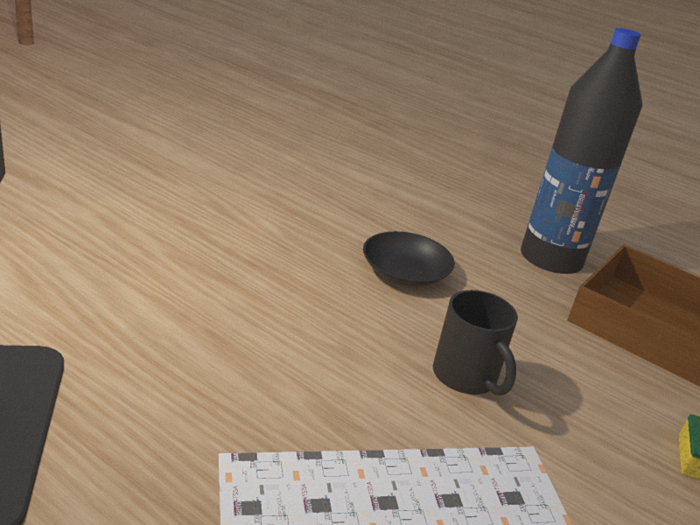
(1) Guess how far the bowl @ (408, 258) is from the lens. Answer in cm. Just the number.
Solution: 97.8
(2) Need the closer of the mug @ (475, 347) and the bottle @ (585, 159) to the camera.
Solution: mug
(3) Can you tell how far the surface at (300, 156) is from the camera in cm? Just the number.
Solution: 120.6
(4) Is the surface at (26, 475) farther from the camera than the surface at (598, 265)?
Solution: no
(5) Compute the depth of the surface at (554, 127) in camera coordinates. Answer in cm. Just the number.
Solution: 149.6
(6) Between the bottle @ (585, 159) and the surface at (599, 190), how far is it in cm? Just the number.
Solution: 4.8
